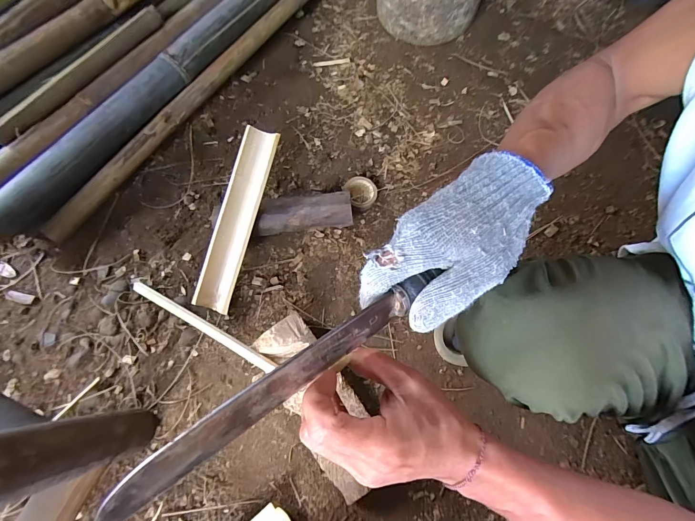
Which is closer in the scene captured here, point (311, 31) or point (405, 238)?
point (405, 238)

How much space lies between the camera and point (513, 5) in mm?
897

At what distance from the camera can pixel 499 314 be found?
25.7 centimetres

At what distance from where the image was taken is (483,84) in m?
0.831

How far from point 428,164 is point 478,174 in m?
0.550

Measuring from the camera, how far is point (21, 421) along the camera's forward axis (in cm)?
40.2

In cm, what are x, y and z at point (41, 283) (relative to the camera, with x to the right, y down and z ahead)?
(-59.8, 4.5, 65.9)

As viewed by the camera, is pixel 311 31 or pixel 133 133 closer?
pixel 133 133

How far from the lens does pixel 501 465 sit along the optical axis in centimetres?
22.9

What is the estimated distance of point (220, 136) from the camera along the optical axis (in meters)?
0.782

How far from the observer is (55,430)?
1.281ft

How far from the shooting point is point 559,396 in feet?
0.753

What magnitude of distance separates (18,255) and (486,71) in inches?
44.27

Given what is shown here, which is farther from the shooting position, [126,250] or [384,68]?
[384,68]

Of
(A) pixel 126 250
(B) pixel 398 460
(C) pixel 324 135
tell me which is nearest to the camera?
(B) pixel 398 460

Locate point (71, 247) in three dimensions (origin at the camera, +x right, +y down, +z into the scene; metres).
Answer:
(-0.559, -0.027, 0.682)

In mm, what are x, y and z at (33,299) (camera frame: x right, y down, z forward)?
(-606, 75, 649)

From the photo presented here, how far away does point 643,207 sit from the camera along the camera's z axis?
2.281 feet

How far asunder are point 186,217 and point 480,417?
2.250ft

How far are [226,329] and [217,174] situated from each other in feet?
1.154

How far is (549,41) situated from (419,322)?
3.216 ft

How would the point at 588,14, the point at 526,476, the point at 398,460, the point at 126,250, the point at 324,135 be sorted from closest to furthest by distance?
the point at 398,460, the point at 526,476, the point at 126,250, the point at 324,135, the point at 588,14

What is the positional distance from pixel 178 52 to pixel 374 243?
0.563 metres
